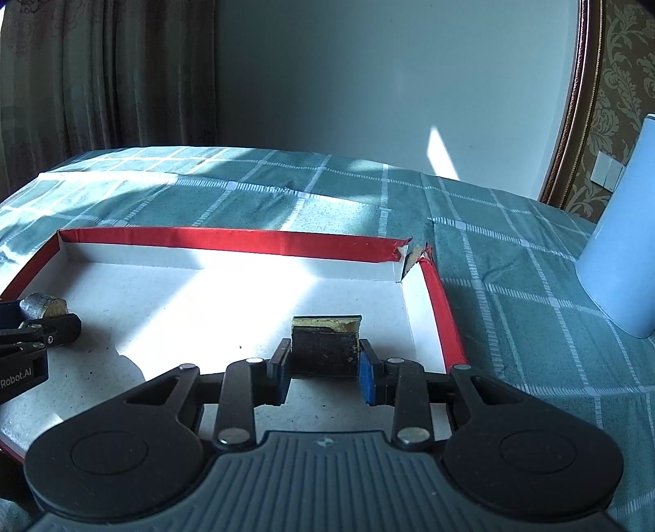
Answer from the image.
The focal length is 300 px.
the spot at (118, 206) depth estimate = 12.3 in
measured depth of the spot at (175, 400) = 2.6 in
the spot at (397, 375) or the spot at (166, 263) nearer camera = the spot at (397, 375)
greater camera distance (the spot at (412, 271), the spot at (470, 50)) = the spot at (470, 50)
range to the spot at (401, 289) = 9.0 in
